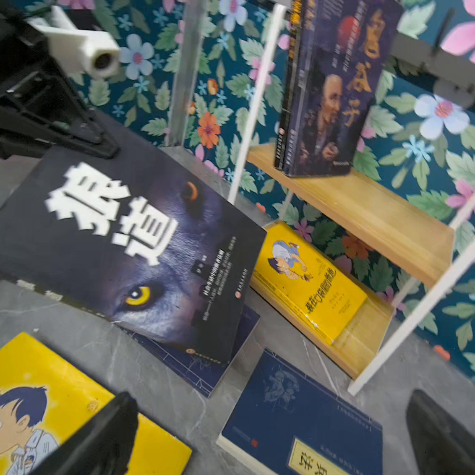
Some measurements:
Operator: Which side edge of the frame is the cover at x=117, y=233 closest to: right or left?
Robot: left
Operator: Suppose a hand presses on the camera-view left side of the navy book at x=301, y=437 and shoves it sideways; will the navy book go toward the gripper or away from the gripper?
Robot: away from the gripper
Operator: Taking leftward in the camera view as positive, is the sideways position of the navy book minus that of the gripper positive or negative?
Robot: negative
